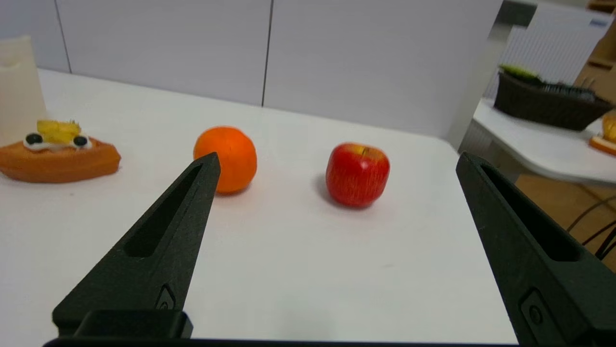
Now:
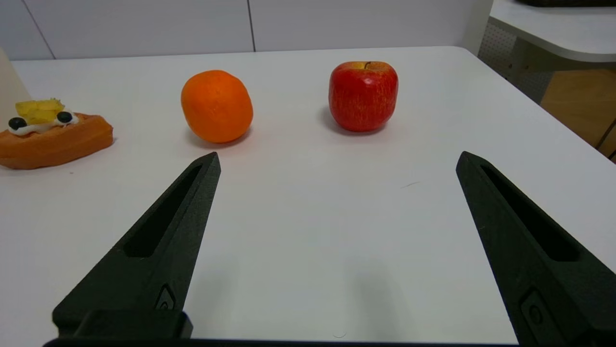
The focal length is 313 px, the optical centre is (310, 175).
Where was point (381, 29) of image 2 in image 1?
[379, 111]
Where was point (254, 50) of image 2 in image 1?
[262, 104]
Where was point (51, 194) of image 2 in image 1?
[48, 213]
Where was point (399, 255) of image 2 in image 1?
[371, 334]
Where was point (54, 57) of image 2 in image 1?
[70, 70]
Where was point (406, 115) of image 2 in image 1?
[391, 197]
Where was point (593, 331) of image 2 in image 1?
on the gripper
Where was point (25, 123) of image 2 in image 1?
[41, 140]
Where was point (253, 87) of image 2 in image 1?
[257, 141]
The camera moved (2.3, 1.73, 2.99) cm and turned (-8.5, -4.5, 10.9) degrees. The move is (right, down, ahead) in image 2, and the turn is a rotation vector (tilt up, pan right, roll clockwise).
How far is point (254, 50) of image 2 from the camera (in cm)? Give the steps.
Same point in image 1: (262, 104)
Lens distortion: small
Without the rotation = (262, 104) rotated by (8.5, 4.5, -10.9) degrees = (268, 63)
Disparity in x = 268 - 254 = 14 px
Pixels from centre = 268 - 310 = -42 px
Depth = (focal length · move right - pixels from centre · move ahead) / disparity = (313 · 2.3 - (-42) · 2.99) / 14 = (719.9 - (-125.58)) / 14 = 845.48 / 14 = 60.4 cm
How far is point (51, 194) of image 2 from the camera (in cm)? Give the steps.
Same point in image 1: (48, 213)
Lens distortion: small
Without the rotation = (48, 213) rotated by (8.5, 4.5, -10.9) degrees = (98, 209)
Disparity in x = 98 - 51 = 47 px
Pixels from centre = 98 - 310 = -212 px
Depth = (focal length · move right - pixels from centre · move ahead) / disparity = (313 · 2.3 - (-212) · 2.99) / 47 = (719.9 - (-633.88)) / 47 = 1353.78 / 47 = 28.8 cm
